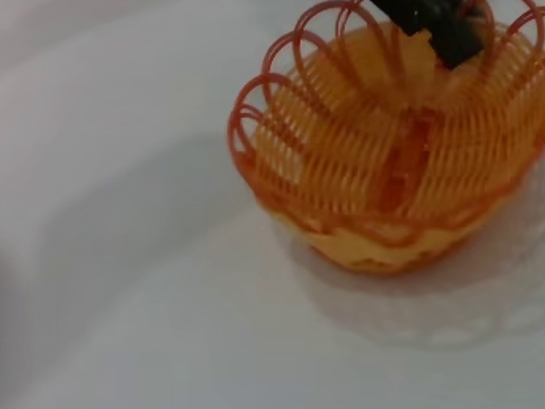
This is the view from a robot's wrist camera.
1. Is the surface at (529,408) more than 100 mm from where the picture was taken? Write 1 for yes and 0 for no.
1
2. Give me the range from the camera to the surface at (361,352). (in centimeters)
36.5 cm
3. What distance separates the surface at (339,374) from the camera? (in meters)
0.358 m
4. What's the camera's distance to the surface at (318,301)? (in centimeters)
39.3 cm
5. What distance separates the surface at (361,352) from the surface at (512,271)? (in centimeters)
7.5 cm
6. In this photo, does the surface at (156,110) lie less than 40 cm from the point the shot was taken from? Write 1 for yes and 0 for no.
0
